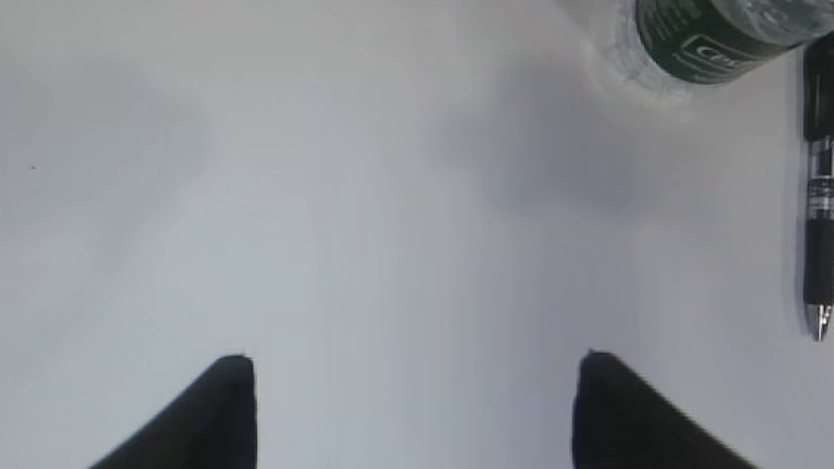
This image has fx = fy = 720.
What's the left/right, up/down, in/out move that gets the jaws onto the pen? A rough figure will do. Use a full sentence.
In gripper coordinates, the offset from the fingertips to the pen is 187 mm to the right, 22 mm up and 234 mm forward.

